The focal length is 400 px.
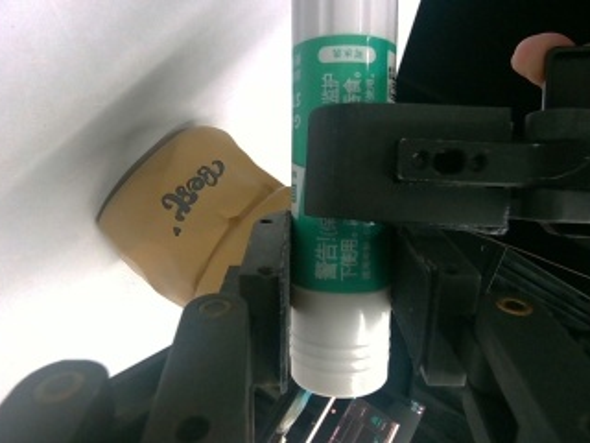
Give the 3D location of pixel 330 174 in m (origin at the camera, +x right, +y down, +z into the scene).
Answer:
(0.006, -0.008, 0.064)

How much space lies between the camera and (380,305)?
94 mm

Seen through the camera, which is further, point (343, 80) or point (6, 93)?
point (6, 93)

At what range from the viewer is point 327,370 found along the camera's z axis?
0.302ft

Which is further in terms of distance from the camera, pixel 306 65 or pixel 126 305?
pixel 126 305

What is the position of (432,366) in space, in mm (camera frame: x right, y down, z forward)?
(26, 27, 74)

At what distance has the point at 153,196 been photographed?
17.3 cm

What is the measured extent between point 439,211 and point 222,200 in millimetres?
119

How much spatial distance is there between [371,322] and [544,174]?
4.8cm

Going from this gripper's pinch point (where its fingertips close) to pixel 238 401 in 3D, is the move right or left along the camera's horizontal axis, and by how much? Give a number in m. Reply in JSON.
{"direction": "left", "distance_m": 0.018}

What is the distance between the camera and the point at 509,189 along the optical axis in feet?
0.248

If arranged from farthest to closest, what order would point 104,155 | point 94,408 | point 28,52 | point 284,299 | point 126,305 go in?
1. point 126,305
2. point 104,155
3. point 28,52
4. point 284,299
5. point 94,408

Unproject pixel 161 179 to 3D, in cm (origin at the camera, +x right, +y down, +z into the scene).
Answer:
(-5.8, -1.8, 17.6)

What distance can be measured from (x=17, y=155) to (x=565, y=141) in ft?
0.495

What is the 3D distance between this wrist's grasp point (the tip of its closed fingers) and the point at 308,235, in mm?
22

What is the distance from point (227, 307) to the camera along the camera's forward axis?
7.1 centimetres

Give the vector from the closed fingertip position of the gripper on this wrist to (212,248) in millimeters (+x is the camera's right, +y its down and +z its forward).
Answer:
(-45, 5, 52)

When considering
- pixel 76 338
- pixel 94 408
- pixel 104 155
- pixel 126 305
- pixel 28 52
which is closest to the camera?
pixel 94 408

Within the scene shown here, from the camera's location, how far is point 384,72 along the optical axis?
0.281 ft

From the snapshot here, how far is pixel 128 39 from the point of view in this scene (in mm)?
145

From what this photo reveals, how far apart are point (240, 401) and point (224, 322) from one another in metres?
0.018

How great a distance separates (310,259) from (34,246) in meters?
0.125

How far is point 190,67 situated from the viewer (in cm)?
18.2

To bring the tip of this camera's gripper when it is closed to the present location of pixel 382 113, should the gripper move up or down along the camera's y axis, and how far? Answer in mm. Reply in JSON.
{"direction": "up", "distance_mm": 25}

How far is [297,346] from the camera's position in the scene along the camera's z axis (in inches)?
3.82

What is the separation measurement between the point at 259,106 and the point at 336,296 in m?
0.194

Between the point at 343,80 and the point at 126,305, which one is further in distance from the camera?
the point at 126,305
